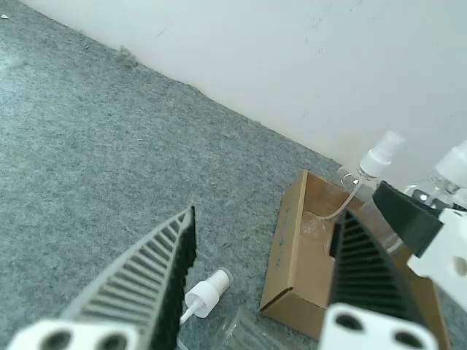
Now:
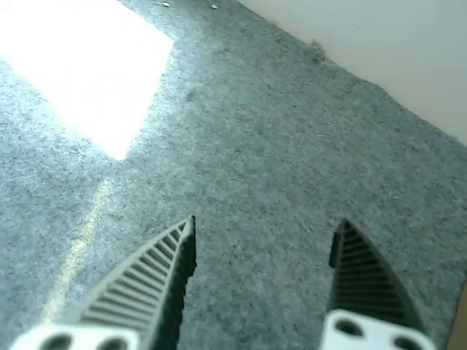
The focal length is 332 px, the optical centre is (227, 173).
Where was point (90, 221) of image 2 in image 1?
out of view
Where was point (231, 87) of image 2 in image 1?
[35, 104]
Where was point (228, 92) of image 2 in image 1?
[31, 109]
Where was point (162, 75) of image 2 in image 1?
out of view
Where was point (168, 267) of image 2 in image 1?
on the gripper
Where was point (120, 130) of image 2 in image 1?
out of view
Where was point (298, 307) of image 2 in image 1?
hidden
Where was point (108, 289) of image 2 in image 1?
on the gripper
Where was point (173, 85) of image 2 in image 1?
out of view
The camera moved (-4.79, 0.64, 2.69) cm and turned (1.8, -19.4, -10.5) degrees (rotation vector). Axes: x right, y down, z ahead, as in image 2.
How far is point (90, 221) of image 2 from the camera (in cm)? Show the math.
In image 1: out of view, so can't triangulate
Estimated depth ~ 19.5 cm
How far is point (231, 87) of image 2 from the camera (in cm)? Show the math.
In image 1: (35, 104)
Lens distortion: small
Without the rotation = (35, 104) rotated by (-1.8, 19.4, 10.5) degrees = (177, 102)
Disparity in x = 177 - 231 = -54 px
Pixels from centre = 177 - 227 = -50 px
Depth = (focal length * move right - pixels from centre * move ahead) / disparity = (332 * (-4.79) - (-50) * 2.69) / (-54) = (-1590.28 - (-134.5)) / (-54) = -1455.78 / (-54) = 27.0 cm
